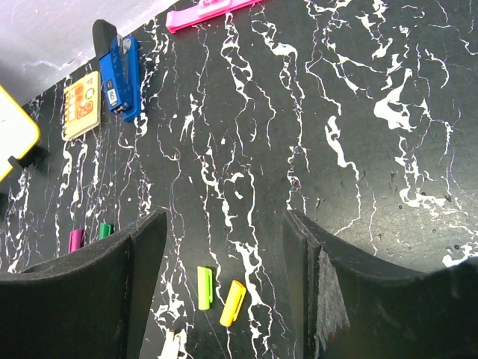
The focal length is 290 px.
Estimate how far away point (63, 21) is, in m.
0.48
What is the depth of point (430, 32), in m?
0.26
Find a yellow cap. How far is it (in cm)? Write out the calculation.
Pixel: (236, 295)
Edges: (225, 326), (240, 283)
Size in the image = √((240 - 225)² + (326 - 283)²) = 46 px
Actual size ≈ 4.2 cm
Distance = focal length · actual size / size in the image = 290 · 4.2 / 46 = 26.5 cm
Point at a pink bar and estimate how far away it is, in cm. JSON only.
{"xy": [193, 16], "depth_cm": 40.1}
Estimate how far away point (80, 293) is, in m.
0.07
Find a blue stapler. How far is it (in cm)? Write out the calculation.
Pixel: (116, 51)
Edges: (113, 25), (124, 120)
Size in the image = √((124 - 113)² + (120 - 25)²) = 96 px
Actual size ≈ 14.5 cm
Distance = focal length · actual size / size in the image = 290 · 14.5 / 96 = 43.8 cm
